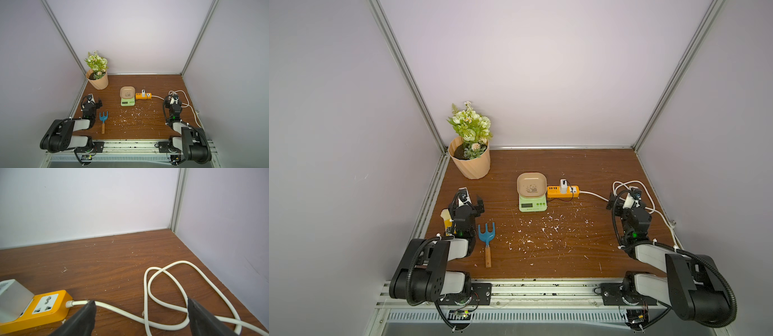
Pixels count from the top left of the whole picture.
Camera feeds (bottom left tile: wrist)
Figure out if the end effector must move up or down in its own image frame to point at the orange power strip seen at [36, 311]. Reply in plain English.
Looks like down.
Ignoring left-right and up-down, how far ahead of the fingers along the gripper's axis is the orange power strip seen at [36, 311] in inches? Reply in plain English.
2.3in in the pointing direction.
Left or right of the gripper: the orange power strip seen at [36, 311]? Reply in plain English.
Hmm, left.
